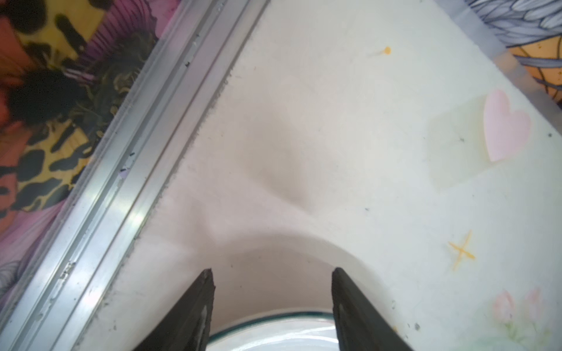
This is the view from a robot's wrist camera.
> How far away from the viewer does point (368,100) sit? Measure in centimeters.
12.5 cm
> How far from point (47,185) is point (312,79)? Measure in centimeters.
16.0 cm
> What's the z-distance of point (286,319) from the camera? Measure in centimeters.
11.5 cm
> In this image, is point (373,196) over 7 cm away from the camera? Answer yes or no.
yes
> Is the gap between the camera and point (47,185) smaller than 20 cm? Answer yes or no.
yes
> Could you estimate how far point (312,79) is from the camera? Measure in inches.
4.6 in
